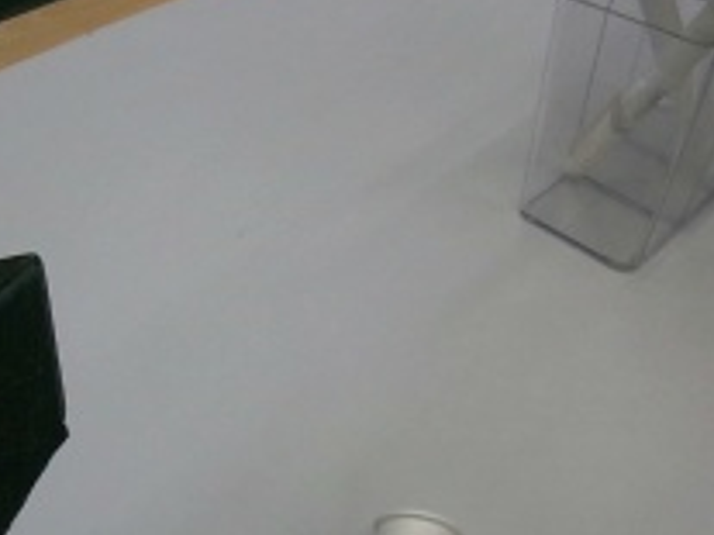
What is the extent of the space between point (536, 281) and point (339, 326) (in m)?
0.085

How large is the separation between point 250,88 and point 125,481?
0.819ft

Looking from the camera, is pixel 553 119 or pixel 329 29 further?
pixel 329 29

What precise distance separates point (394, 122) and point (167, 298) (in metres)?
0.160

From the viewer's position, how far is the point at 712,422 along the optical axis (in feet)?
0.857

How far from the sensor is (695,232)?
334 millimetres

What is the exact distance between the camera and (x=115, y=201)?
0.356 meters

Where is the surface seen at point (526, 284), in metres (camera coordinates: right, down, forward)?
(0.070, 0.007, 0.312)

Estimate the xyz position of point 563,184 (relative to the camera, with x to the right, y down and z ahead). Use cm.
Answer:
(8.6, -3.4, 31.5)

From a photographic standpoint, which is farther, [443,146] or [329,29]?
[329,29]

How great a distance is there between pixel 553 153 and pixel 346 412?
0.136 meters

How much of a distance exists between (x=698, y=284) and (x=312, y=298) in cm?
16.0

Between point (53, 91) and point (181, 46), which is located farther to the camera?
point (181, 46)

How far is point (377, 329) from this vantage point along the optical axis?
295mm

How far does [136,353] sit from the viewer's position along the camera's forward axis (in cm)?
28.8

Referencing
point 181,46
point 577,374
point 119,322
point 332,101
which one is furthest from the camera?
point 181,46

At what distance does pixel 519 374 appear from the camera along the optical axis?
27.8cm

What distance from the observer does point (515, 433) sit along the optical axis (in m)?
0.259

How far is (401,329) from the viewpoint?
295 millimetres

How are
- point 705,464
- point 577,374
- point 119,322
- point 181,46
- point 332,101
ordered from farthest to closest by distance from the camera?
point 181,46 > point 332,101 > point 119,322 > point 577,374 > point 705,464

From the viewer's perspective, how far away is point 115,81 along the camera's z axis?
43.3 cm

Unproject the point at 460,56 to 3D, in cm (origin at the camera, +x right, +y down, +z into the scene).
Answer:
(6.0, -12.2, 44.7)

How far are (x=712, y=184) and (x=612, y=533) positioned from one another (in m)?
0.176
